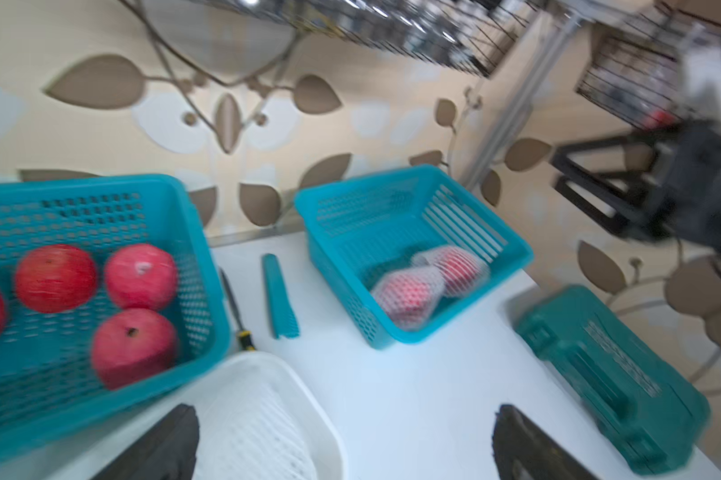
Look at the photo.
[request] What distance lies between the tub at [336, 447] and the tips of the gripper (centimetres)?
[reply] ~22 cm
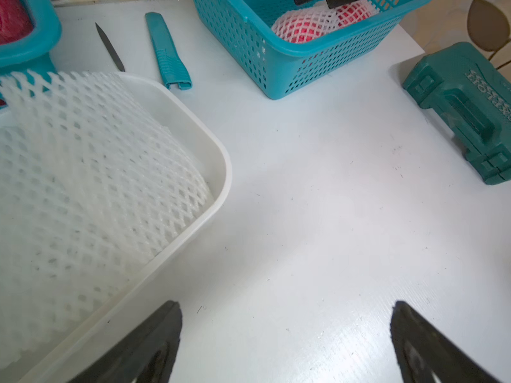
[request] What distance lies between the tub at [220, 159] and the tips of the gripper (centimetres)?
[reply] ~14 cm
